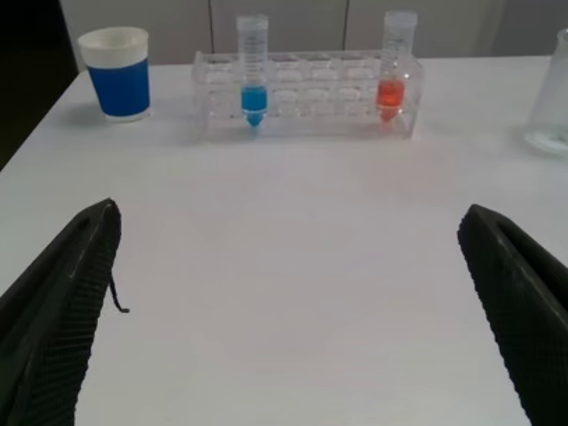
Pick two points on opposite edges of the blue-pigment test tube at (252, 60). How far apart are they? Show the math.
True size ≈ 10.9 cm
Endpoints: (252, 16), (252, 126)
Size in the image = 126 − 16 = 110 px
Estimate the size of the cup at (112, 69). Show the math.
True size ≈ 10.6 cm
Endpoints: (112, 28), (114, 120)
Size in the image = √((114 − 112)² + (120 − 28)²) = 92 px
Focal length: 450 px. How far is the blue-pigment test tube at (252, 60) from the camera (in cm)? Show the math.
Distance from the camera = focal length × true size ÷ size in the image = 450 × 10.9 ÷ 110 = 44.6 cm
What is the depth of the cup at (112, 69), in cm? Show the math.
Distance from the camera = focal length × true size ÷ size in the image = 450 × 10.6 ÷ 92 = 51.8 cm
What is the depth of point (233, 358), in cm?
28.9
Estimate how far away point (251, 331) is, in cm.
30.4
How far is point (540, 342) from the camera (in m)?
0.084
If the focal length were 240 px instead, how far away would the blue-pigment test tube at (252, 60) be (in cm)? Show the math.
Distance from the camera = focal length × true size ÷ size in the image = 240 × 10.9 ÷ 110 = 23.8 cm
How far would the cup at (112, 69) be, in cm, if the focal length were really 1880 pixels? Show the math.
Distance from the camera = focal length × true size ÷ size in the image = 1880 × 10.6 ÷ 92 = 216.6 cm
